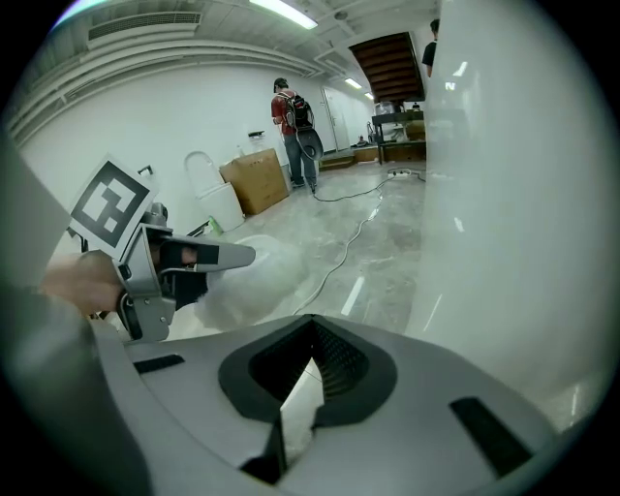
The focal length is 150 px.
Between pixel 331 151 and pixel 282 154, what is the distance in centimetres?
199.2

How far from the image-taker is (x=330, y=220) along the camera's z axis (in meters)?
0.99

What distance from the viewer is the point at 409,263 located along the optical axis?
515mm

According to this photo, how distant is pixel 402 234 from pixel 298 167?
185.3 centimetres

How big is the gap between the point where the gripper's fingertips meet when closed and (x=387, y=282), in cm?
47.5

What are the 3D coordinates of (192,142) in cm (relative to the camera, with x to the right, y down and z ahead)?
(-157.9, -135.2, 137.0)

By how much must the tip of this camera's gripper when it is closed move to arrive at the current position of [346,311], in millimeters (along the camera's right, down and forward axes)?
(118, 161, 335)

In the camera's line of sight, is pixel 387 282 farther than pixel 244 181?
No

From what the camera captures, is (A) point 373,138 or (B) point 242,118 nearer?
(B) point 242,118

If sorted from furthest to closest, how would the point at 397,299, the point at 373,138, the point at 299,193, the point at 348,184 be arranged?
1. the point at 373,138
2. the point at 299,193
3. the point at 348,184
4. the point at 397,299

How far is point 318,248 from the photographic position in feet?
2.50

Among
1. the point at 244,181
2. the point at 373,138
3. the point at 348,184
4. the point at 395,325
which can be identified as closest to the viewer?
the point at 395,325

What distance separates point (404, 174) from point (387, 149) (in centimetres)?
145.9

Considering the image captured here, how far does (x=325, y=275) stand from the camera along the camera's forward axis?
1.954 feet

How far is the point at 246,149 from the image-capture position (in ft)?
6.56

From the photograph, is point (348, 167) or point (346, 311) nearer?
point (346, 311)

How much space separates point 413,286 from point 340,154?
3.61 metres

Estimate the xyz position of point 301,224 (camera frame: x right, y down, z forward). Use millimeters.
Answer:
(-73, -151, 1053)

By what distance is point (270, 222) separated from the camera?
1260mm

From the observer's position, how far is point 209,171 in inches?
55.24

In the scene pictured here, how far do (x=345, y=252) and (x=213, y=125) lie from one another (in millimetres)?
2482

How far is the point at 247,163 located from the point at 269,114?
5.548 feet

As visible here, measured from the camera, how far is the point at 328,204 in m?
1.23

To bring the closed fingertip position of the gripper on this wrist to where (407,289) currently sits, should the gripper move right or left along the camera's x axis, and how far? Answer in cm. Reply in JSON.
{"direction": "right", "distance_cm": 33.1}

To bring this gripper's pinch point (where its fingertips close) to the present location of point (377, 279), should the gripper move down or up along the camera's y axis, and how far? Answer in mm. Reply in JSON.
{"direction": "down", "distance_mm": 74}

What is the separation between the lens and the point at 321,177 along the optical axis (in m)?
2.42

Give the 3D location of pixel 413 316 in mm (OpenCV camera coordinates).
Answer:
(299, 210, 356)
